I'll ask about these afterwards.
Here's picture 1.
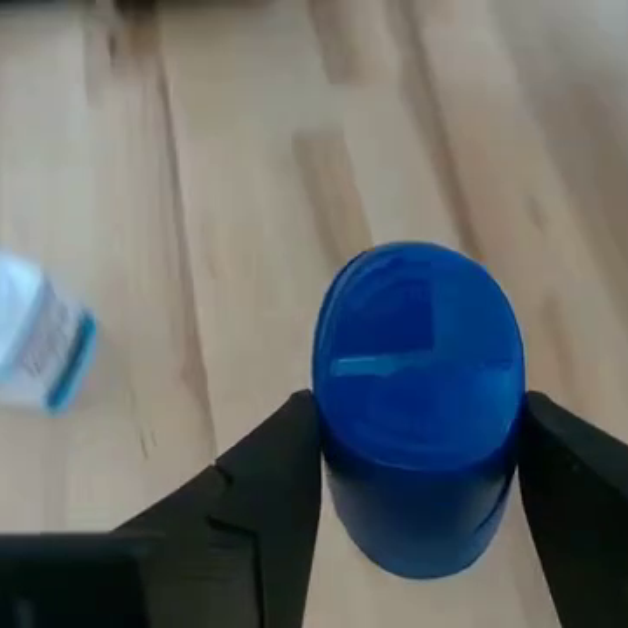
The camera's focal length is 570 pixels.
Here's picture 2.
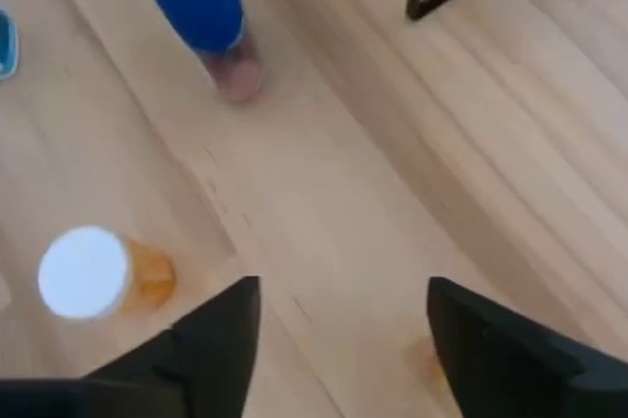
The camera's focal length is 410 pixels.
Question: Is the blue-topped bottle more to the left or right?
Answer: Left.

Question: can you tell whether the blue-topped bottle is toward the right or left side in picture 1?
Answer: Right.

